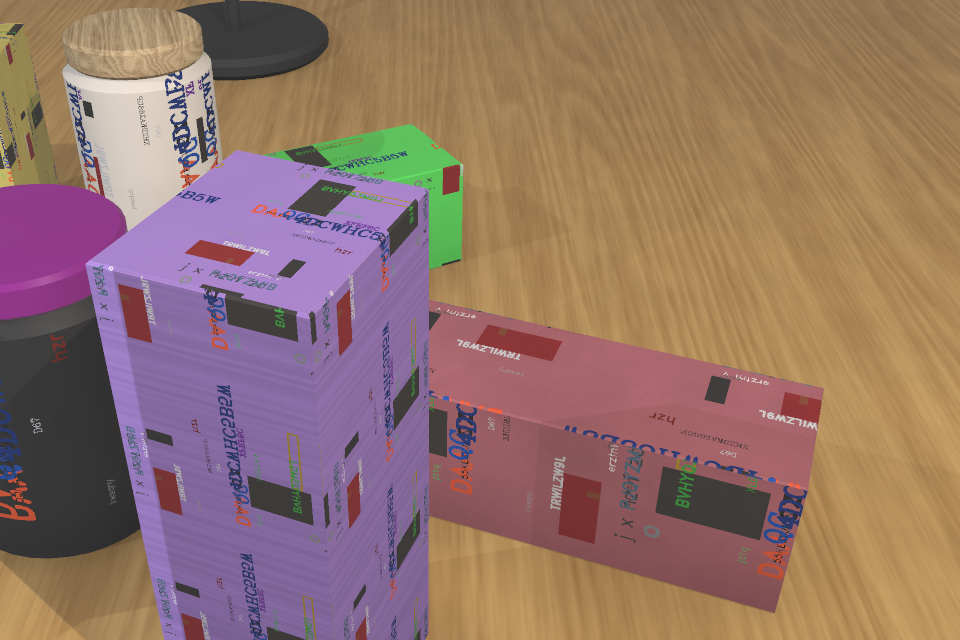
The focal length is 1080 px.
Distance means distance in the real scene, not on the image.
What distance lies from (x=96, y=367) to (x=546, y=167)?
0.433 metres

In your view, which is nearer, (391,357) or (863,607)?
(391,357)

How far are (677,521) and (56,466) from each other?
0.247 meters

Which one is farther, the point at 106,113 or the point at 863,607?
the point at 106,113

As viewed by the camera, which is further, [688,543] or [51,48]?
[51,48]

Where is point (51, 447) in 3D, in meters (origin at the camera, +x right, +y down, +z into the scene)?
(-0.166, 0.049, 0.416)

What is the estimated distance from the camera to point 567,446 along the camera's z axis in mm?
431

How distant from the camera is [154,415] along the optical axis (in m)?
0.299

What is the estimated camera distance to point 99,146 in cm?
54.8

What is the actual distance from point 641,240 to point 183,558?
42.9cm

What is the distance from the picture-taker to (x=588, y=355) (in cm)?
46.8

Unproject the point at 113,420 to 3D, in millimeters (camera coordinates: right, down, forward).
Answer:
(-145, 40, 426)

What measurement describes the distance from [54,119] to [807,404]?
24.53 inches

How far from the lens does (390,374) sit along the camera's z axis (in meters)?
0.320

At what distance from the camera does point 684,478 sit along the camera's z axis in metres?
0.419

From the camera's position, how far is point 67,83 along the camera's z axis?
0.541 m

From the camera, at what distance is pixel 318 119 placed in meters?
0.833

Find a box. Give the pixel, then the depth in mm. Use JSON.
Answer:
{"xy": [276, 401], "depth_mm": 278}
